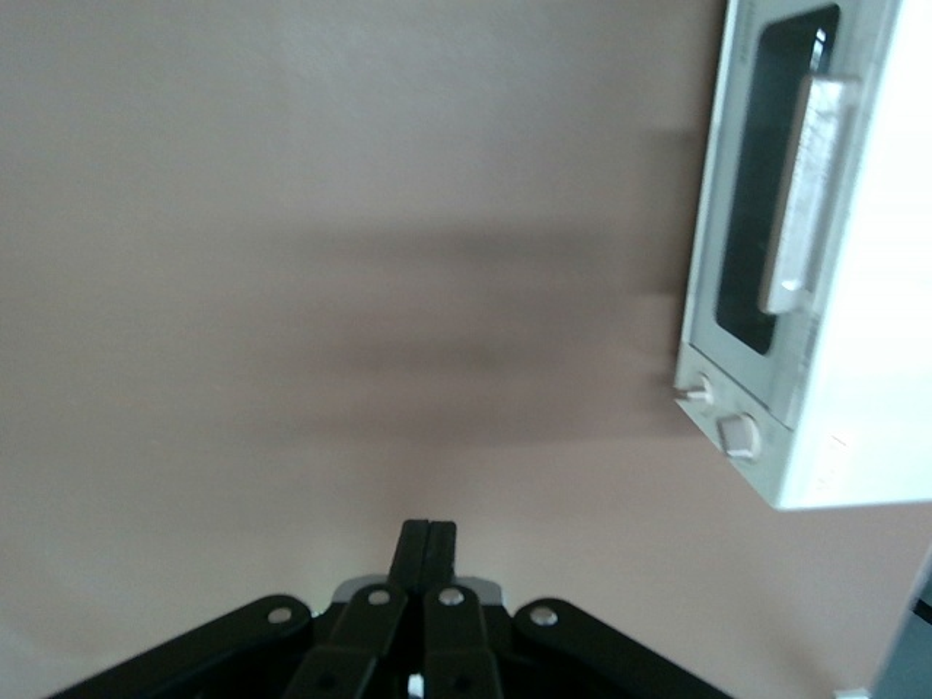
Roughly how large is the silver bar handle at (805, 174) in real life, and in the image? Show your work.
Physical size ≈ 13.2 cm
Edges: (771, 313), (830, 77)
Apparent size = √((830 - 771)² + (313 - 77)²) = 243 px
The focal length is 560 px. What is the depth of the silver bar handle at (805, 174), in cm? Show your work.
Distance = focal length × physical size / apparent size = 560 × 13.2 / 243 = 30.4 cm
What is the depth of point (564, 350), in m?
0.55
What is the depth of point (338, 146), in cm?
46.4
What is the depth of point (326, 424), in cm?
55.8
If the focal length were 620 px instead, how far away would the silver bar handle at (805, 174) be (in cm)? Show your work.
Distance = focal length × physical size / apparent size = 620 × 13.2 / 243 = 33.7 cm
